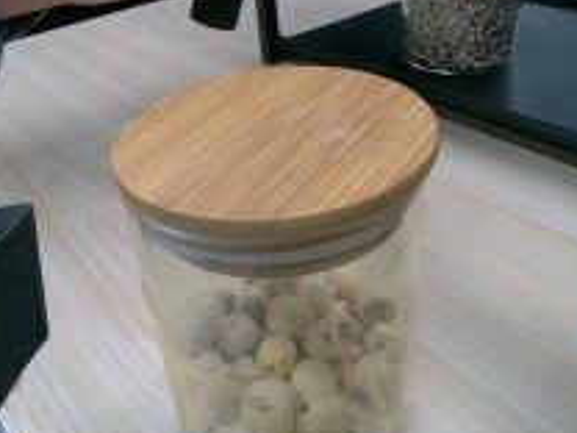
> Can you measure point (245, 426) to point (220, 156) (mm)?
63 millimeters or so.
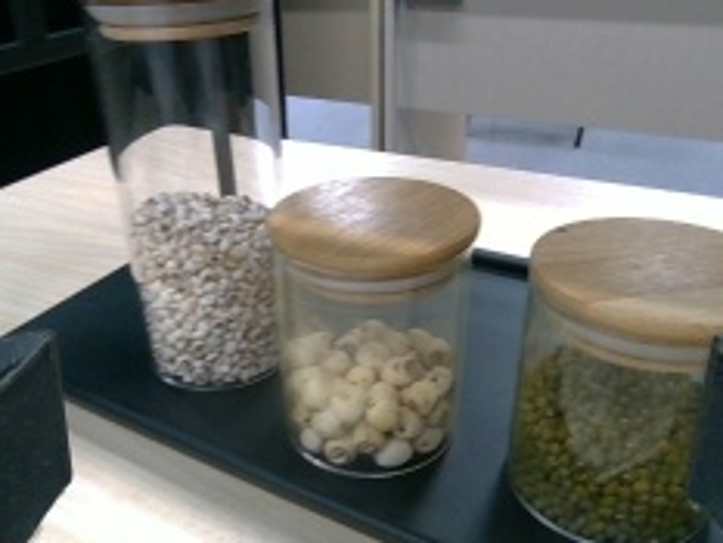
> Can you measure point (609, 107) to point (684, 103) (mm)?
150 millimeters or so.
